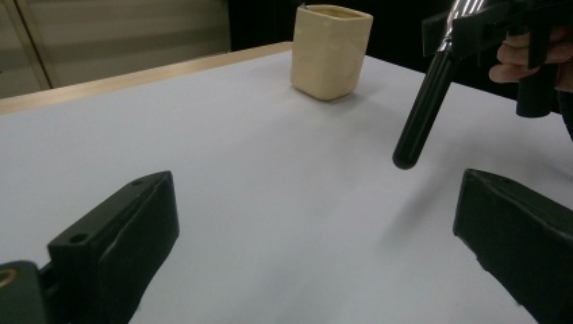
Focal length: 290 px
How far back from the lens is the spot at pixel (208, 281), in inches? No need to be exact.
7 in.

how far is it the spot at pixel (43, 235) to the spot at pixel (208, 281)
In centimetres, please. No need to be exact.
12 cm.

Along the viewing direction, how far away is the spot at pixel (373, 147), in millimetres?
327 mm.

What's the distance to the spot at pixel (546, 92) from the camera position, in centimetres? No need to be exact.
25 cm.

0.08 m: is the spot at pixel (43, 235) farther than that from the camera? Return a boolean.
True

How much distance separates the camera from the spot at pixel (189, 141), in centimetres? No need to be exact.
30 cm.

